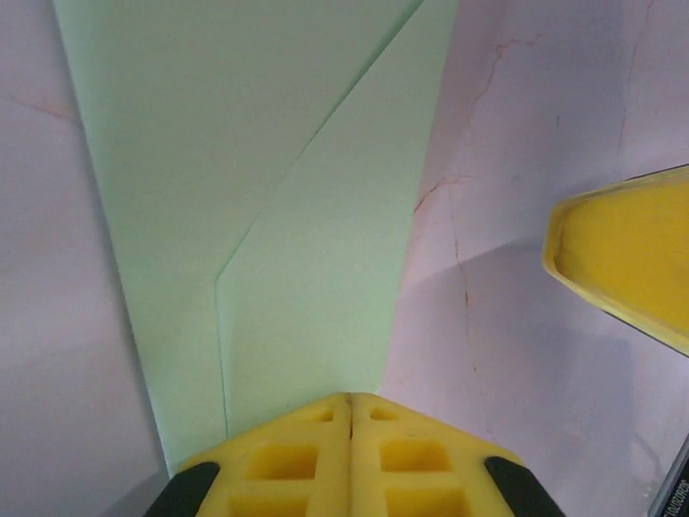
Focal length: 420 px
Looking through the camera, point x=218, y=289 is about 0.076 meters away.
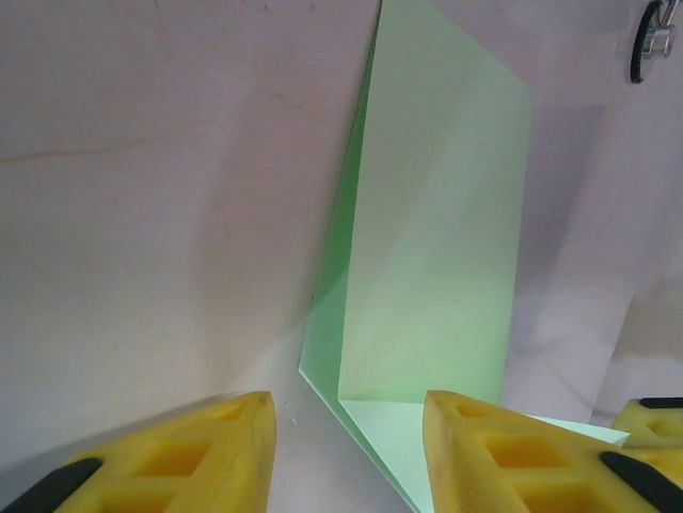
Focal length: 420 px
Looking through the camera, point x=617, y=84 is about 0.247 meters away.
